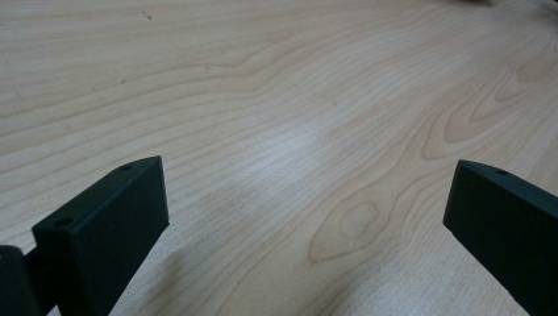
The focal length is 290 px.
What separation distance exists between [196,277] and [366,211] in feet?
0.26

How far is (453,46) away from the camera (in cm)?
27.3

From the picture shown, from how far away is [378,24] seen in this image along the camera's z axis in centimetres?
27.1

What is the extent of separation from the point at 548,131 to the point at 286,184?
0.699ft

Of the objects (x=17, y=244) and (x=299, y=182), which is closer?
(x=17, y=244)

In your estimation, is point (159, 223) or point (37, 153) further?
point (37, 153)

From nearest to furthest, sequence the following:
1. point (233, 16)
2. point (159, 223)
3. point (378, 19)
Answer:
point (159, 223)
point (233, 16)
point (378, 19)

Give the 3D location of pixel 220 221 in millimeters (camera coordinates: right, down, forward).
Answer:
(-24, 26, 118)

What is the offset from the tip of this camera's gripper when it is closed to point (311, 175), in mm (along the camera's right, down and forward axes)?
(6, 1, 28)

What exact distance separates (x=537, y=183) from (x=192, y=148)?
0.20 metres

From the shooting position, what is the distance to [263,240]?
0.382ft

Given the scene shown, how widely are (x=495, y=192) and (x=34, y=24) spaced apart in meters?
0.25

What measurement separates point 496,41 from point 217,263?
0.36m

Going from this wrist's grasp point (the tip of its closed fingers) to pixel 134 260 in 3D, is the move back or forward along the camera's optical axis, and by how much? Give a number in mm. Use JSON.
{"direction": "back", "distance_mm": 41}

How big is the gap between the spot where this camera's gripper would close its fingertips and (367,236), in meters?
0.04

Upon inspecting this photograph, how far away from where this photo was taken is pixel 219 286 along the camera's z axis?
10.3cm

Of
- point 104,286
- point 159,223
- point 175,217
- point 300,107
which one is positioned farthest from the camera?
point 300,107

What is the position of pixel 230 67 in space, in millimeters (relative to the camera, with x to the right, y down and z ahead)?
(-31, -58, 183)

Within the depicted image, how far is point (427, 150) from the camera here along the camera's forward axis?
6.72 inches

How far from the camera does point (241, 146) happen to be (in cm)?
14.4

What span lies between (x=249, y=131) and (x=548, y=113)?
0.24 metres

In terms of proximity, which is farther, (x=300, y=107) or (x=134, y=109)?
(x=300, y=107)

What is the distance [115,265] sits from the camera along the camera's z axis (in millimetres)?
65

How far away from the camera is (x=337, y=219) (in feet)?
0.42

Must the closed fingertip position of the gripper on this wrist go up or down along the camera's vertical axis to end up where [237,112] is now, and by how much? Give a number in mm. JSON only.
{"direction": "up", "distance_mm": 33}

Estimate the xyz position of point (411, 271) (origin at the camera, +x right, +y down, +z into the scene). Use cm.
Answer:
(5.6, 4.8, 12.1)

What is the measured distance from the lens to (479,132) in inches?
7.61
